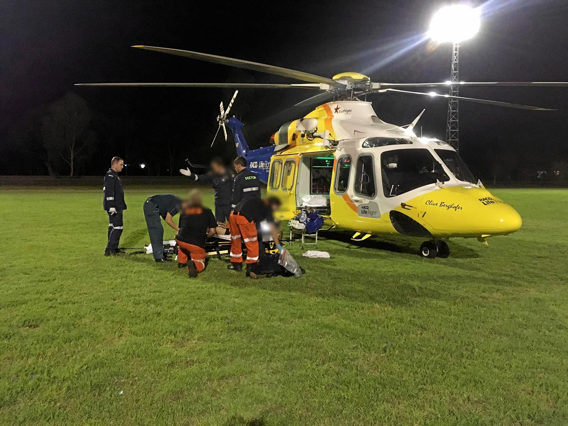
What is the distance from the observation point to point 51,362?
3.49 m

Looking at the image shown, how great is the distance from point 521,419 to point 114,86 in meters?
8.51

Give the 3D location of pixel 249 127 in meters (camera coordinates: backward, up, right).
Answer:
(-48.91, 11.35, -4.53)

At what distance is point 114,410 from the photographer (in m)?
2.81

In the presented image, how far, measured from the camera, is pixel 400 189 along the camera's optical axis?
287 inches

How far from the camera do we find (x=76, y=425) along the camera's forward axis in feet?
8.71

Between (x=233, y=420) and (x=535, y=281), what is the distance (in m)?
6.05

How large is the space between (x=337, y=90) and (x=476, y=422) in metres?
8.34

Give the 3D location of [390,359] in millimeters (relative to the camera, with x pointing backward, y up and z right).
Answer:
(-3615, -1430, 1042)

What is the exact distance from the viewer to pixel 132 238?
1025 cm

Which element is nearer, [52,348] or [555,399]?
[555,399]

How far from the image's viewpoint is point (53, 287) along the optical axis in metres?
5.76

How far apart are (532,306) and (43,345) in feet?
20.0

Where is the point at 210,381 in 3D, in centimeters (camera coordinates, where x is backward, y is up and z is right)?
(-322, -147, -64)

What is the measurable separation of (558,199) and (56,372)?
102 ft

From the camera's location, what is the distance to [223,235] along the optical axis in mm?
7496

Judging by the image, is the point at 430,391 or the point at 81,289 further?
the point at 81,289

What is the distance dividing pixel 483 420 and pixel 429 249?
18.4ft

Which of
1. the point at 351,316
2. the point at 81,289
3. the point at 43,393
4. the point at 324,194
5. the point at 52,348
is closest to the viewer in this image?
the point at 43,393

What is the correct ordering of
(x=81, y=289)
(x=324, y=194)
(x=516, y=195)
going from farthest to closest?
1. (x=516, y=195)
2. (x=324, y=194)
3. (x=81, y=289)

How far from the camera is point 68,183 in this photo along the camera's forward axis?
4553 centimetres

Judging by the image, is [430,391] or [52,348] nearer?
[430,391]

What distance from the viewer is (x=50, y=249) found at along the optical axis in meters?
8.48
